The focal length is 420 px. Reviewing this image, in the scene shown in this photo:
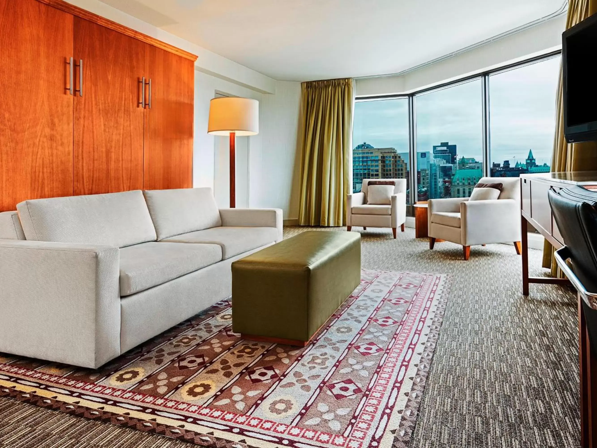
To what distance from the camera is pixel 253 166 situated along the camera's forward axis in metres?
6.70

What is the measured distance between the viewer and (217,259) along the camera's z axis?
269 cm

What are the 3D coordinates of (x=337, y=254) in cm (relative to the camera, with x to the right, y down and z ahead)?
(22, 17, 241)

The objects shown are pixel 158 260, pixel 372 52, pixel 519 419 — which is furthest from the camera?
pixel 372 52

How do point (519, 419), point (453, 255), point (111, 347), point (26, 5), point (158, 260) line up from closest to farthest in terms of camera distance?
point (519, 419) < point (111, 347) < point (158, 260) < point (26, 5) < point (453, 255)

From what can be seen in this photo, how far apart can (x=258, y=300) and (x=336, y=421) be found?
30.7 inches

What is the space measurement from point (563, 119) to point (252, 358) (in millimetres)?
3094

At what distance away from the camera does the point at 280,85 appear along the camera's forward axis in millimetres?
6990

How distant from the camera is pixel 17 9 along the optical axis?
251 centimetres

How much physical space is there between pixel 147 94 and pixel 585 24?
10.1ft

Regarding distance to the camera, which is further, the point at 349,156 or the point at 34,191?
the point at 349,156

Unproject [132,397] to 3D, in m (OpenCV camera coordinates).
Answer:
(-0.62, 0.65, 1.58)

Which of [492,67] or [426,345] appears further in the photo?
[492,67]

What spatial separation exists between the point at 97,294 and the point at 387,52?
4838 millimetres

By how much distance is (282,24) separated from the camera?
443 centimetres

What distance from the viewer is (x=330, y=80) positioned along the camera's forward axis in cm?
691

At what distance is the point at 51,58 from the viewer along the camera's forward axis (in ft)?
8.97

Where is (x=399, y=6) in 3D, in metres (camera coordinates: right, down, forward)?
(0.95, -2.03, 3.96)

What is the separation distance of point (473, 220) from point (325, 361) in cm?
291

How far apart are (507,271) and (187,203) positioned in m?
2.80

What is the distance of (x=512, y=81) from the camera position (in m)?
5.18

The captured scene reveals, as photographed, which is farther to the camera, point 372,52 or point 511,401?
point 372,52

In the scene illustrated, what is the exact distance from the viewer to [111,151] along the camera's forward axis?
323cm
